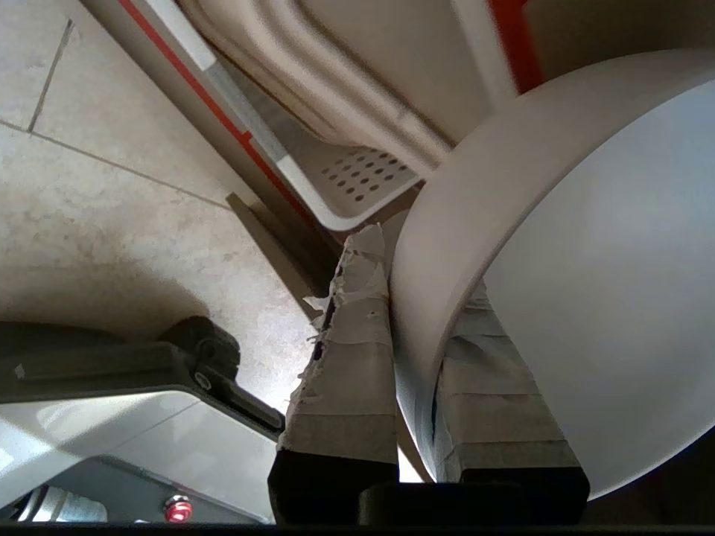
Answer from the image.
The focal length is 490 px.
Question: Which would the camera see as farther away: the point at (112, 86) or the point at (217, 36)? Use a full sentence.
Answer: Given the point at (112, 86) and the point at (217, 36), the farther one from the lens is the point at (112, 86).

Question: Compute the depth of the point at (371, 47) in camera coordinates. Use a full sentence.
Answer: From the lens, the point at (371, 47) is about 8.6 inches away.

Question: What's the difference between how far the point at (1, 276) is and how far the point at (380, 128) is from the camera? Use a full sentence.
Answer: The front-to-back separation from the point at (380, 128) back to the point at (1, 276) is 12.2 inches.

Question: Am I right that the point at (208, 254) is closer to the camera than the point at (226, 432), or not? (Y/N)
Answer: N

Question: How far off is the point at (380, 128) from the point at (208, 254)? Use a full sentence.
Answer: The straight-line distance between the point at (208, 254) and the point at (380, 128) is 18.7 inches.

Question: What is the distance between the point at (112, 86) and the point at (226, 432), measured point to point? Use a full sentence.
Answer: The straight-line distance between the point at (112, 86) and the point at (226, 432) is 15.2 inches.

